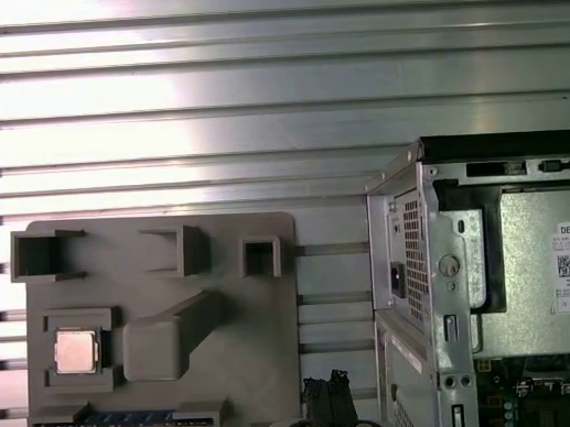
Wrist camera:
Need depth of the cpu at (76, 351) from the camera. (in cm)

34.3 cm

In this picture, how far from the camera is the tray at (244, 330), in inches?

13.9 in

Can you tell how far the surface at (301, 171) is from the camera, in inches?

14.4 in

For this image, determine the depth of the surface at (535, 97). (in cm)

36.0 cm

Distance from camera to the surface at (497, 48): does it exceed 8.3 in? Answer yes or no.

Yes

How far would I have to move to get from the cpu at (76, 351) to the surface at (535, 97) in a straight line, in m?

0.429 m

